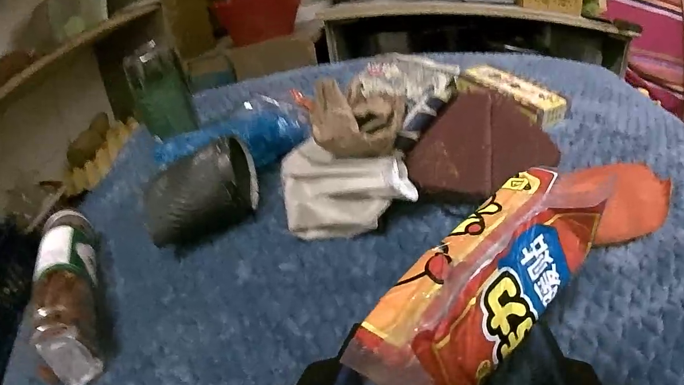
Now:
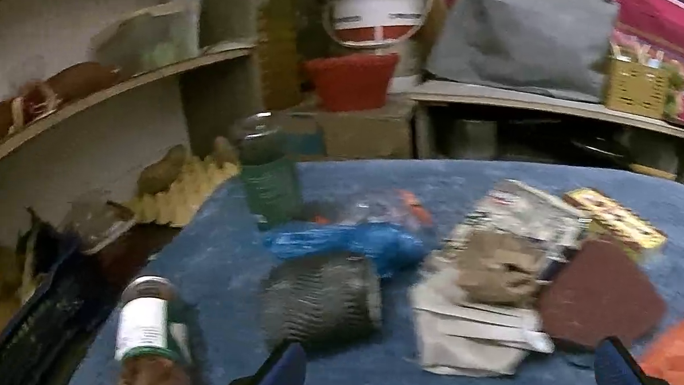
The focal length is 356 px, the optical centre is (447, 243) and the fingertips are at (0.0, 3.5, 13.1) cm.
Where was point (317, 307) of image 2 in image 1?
[191, 193]
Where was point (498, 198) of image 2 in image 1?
[374, 70]
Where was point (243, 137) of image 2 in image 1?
[132, 64]
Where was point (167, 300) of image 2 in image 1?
[76, 227]
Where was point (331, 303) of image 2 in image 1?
[205, 188]
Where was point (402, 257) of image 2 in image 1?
[279, 141]
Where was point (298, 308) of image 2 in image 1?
[174, 197]
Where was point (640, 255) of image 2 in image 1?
[538, 116]
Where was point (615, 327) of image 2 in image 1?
[498, 173]
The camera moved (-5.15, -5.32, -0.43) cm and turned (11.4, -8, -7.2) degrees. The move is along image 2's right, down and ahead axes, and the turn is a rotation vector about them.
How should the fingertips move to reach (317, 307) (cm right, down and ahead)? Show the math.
In image 1: (191, 193)
Lens distortion: too large to triangulate
Depth by eye ≈ 20.7 cm
Right of the camera ≈ -8.1 cm
Down from the camera ≈ 4.0 cm
Offset = (right, down, depth) − fingertips = (-8.1, 4.0, 20.7) − (0.0, 3.5, 13.1) = (-8.1, 0.5, 7.6) cm
Between the fingers? no
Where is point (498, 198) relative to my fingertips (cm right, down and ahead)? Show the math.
In image 1: (374, 70)
Lens distortion: too large to triangulate
Depth by eye ≈ 29.8 cm
Right of the camera = (x − centre x) × depth / focal length = (498 − 447) × 29.8 / 356 = 4.3 cm
Down from the camera = (y − centre y) × depth / focal length = (198 − 243) × 29.8 / 356 = -3.8 cm
Offset = (right, down, depth) − fingertips = (4.3, -3.8, 29.8) − (0.0, 3.5, 13.1) = (4.3, -7.3, 16.7) cm
Between the fingers? no
